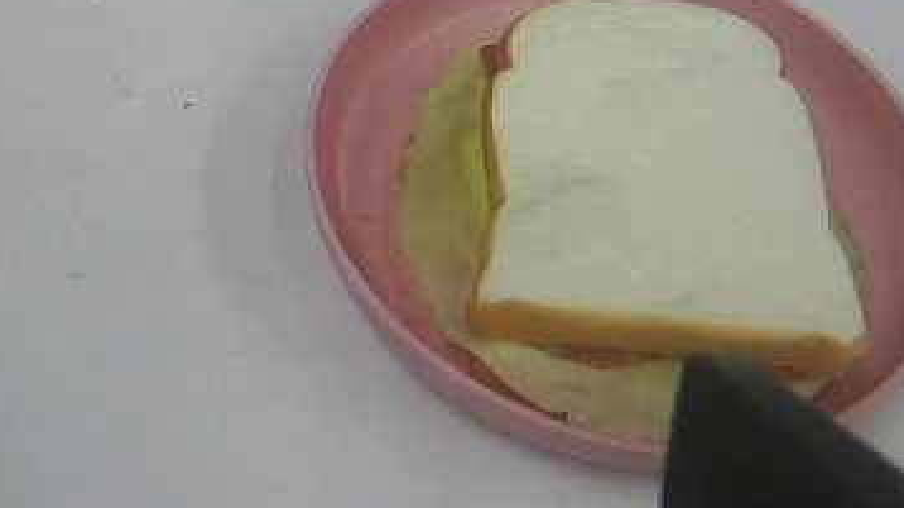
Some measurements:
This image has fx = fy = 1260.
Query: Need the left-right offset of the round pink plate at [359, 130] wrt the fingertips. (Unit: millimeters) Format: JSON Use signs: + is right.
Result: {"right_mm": 25}
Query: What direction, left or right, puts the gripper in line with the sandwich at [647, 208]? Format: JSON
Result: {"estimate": "right"}
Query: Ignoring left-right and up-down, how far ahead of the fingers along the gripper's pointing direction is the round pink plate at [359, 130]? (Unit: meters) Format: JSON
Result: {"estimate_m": 0.310}
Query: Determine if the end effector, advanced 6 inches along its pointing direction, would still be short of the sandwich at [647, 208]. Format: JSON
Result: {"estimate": true}
